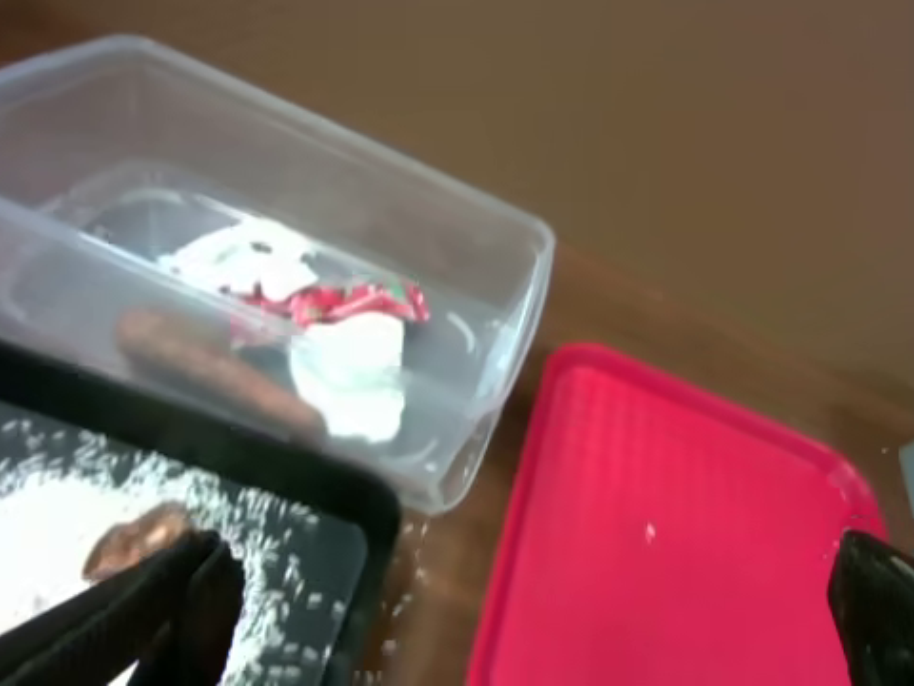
The Euclidean distance from the gripper fingertips to the black tray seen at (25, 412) is 0.341 metres.
